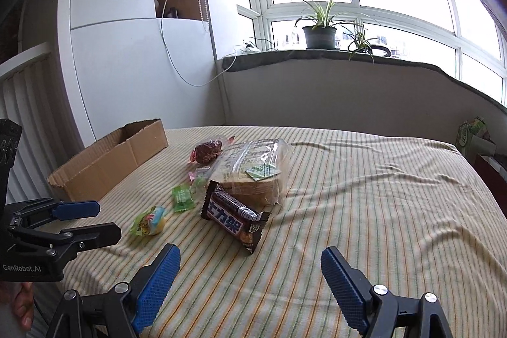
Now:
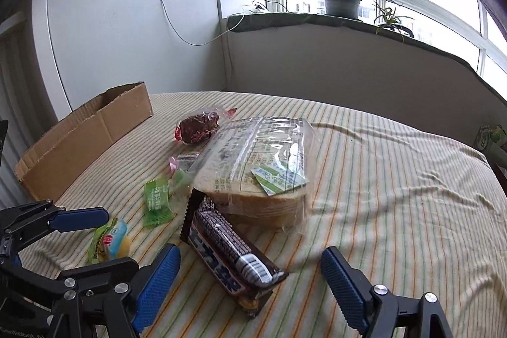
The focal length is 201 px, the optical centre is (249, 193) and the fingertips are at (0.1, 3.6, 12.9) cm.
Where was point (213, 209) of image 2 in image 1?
[223, 191]
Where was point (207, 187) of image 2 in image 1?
[218, 180]
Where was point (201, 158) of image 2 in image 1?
[213, 167]
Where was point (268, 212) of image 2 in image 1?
[257, 190]
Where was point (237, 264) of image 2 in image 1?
[238, 211]
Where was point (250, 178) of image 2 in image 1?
[244, 174]
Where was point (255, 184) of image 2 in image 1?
[248, 176]
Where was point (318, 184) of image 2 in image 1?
[293, 181]
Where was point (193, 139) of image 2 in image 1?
[205, 160]
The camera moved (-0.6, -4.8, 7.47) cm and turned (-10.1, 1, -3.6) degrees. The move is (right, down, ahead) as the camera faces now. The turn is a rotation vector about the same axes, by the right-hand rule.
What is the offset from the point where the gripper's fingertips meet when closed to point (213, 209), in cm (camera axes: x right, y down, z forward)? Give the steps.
In image 1: (223, 191)
Lens distortion: small
With the camera's turn undone = (223, 191) rotated by (10.1, -1, 3.6) degrees = (220, 153)
Disparity in y = 153 - 209 = -56 px
Pixels from centre = 153 - 193 = -40 px
Depth = (focal length * move down - pixels from centre * move ahead) / disparity = (201 * (-4.8) - (-40) * 7.47) / (-56) = (-964.8 - (-298.8)) / (-56) = -666 / (-56) = 11.9 cm
Right of the camera = (x - centre x) * depth / focal length = (213 - 249) * 11.9 / 201 = -2.1 cm
Down from the camera = (y - centre y) * depth / focal length = (209 - 193) * 11.9 / 201 = 0.9 cm
Offset = (right, down, depth) - fingertips = (-2.1, 0.9, 11.9) - (0.1, 3.6, 12.9) = (-2.2, -2.7, -1.0) cm
Between the fingers? no
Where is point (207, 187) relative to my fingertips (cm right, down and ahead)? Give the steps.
In image 1: (218, 180)
Lens distortion: small
With the camera's turn undone = (218, 180) rotated by (10.1, -1, 3.6) degrees = (215, 141)
Disparity in y = 141 - 187 = -46 px
Pixels from centre = 141 - 193 = -52 px
Depth = (focal length * move down - pixels from centre * move ahead) / disparity = (201 * (-4.8) - (-52) * 7.47) / (-46) = (-964.8 - (-388.44)) / (-46) = -576.36 / (-46) = 12.5 cm
Right of the camera = (x - centre x) * depth / focal length = (207 - 249) * 12.5 / 201 = -2.6 cm
Down from the camera = (y - centre y) * depth / focal length = (187 - 193) * 12.5 / 201 = -0.4 cm
Offset = (right, down, depth) - fingertips = (-2.6, -0.4, 12.5) - (0.1, 3.6, 12.9) = (-2.7, -4.0, -0.4) cm
Between the fingers? no
